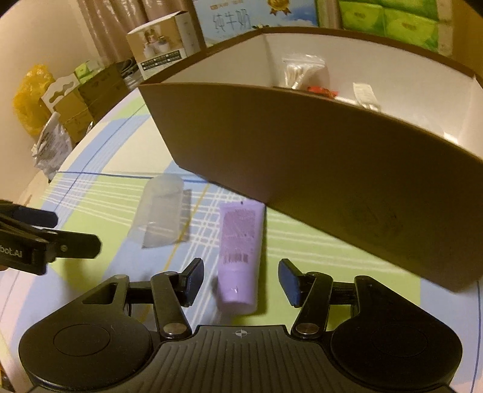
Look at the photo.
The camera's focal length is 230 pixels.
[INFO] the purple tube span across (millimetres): 27
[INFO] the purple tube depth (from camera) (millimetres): 143
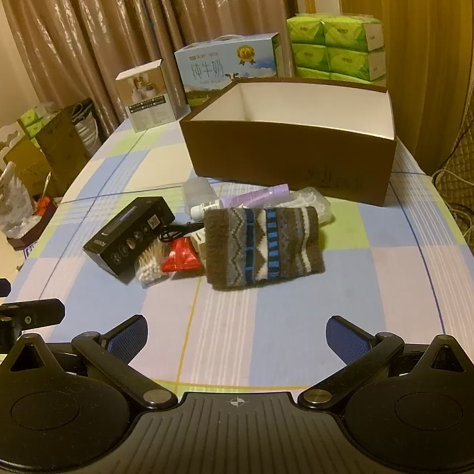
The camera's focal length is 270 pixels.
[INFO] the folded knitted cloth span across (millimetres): 95
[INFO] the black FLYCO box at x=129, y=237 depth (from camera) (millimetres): 357
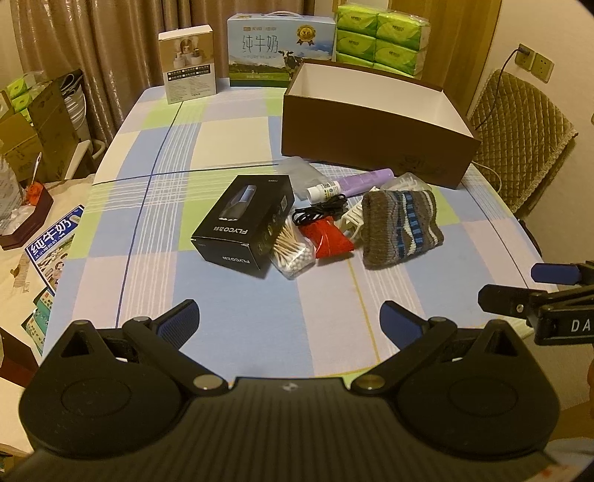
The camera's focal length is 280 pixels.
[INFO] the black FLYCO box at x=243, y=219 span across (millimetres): 89
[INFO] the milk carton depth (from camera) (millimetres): 589
